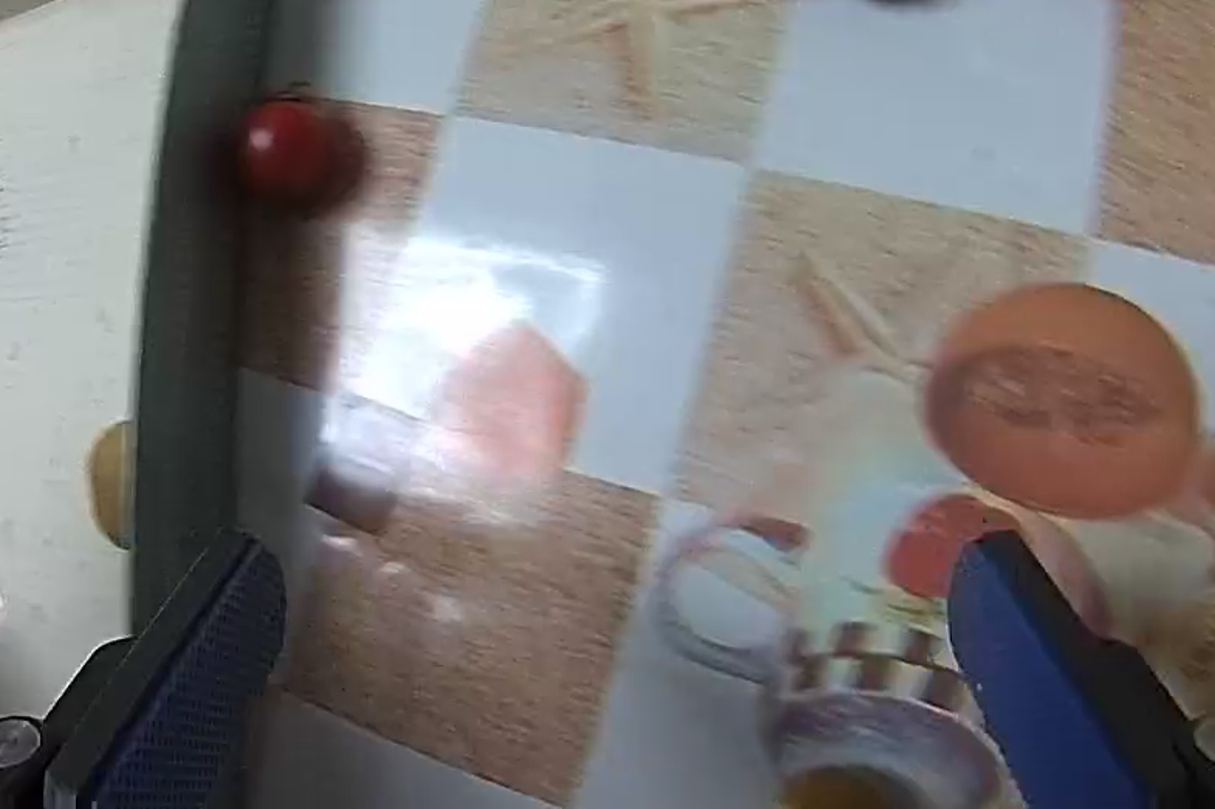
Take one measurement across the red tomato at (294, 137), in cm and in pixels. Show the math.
Real span: about 2.3 cm
Endpoints: (294, 96), (294, 206)
Apparent span = 206 - 96 = 110 px
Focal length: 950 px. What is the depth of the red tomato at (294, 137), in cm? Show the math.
Depth = focal length * real span / apparent span = 950 * 2.3 / 110 = 19.9 cm
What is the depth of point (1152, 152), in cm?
16.0
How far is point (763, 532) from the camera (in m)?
0.163
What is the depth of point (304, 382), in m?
0.193
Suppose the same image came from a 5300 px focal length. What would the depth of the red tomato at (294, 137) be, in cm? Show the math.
Depth = focal length * real span / apparent span = 5300 * 2.3 / 110 = 110.8 cm
